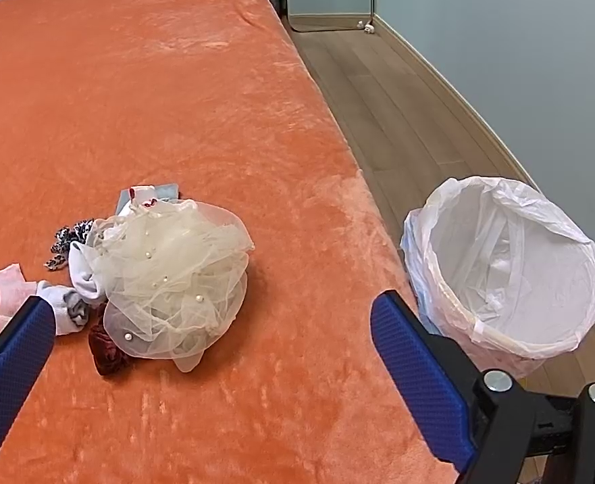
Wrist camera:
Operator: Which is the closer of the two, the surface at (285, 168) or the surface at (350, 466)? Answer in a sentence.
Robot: Comparing how far the surface at (285, 168) and the surface at (350, 466) are from the camera, the nearer is the surface at (350, 466).
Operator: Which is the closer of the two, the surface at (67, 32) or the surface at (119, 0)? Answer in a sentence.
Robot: Comparing how far the surface at (67, 32) and the surface at (119, 0) are from the camera, the nearer is the surface at (67, 32).
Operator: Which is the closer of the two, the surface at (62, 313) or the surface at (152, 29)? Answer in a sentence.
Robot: Comparing how far the surface at (62, 313) and the surface at (152, 29) are from the camera, the nearer is the surface at (62, 313).
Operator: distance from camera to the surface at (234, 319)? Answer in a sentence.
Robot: The scene depth at the surface at (234, 319) is 364 mm.
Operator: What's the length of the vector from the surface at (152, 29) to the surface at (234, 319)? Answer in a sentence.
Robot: Measured point to point, the surface at (152, 29) and the surface at (234, 319) are 781 mm apart.
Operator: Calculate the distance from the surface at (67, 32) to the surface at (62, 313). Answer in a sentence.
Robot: Measured in 3D, the distance from the surface at (67, 32) to the surface at (62, 313) is 882 mm.
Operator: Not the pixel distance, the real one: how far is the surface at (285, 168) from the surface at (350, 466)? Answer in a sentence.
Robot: The actual distance between the surface at (285, 168) and the surface at (350, 466) is close to 370 mm.
